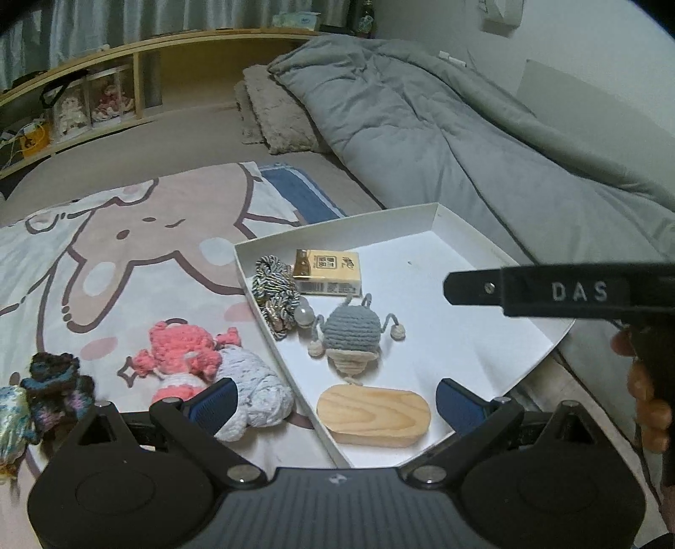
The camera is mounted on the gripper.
the depth at point (247, 101)? I need it in inches.
I'd say 31.2 inches.
Point (482, 212) — depth? I need it in inches.
16.5 inches, roughly.
For this image, is point (425, 124) less than 10 inches away from the camera?
No
